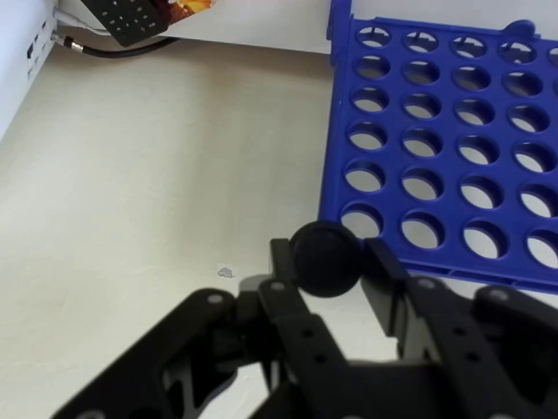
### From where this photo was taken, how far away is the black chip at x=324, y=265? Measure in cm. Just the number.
17.1

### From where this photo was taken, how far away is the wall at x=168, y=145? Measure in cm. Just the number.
41.6

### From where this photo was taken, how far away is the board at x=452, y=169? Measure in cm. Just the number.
26.6

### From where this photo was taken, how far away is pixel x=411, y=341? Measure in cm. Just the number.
11.9

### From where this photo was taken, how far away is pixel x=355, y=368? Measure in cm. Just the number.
9.2

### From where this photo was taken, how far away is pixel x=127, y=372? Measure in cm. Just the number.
8.9

